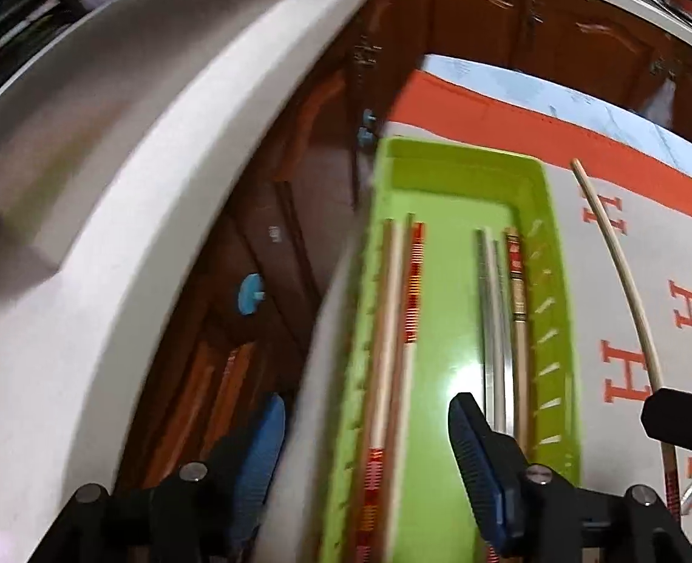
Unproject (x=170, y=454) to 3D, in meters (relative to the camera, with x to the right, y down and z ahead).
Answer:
(-0.131, 0.124, 0.230)

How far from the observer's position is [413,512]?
171mm

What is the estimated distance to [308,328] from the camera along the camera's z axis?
1.805 feet

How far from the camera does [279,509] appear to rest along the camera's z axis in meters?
0.178

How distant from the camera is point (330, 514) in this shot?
13.9 centimetres

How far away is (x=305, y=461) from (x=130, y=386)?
0.103m

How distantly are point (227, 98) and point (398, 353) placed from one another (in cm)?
19.1

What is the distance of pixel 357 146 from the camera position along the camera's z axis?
2.085 feet

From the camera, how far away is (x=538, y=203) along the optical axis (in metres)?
0.232

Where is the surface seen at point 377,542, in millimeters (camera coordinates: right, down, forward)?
(16, 137, 161)

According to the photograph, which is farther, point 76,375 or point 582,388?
point 582,388

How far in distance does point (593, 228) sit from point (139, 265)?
321 millimetres

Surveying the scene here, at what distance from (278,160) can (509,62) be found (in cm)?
81.6

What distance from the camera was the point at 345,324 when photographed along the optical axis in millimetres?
231

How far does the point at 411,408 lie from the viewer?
20.0 cm

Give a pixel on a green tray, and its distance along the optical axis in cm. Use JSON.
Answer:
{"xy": [540, 187], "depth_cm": 23.1}

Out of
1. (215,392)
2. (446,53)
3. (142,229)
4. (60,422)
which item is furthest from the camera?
(446,53)

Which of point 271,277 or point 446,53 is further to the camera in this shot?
point 446,53
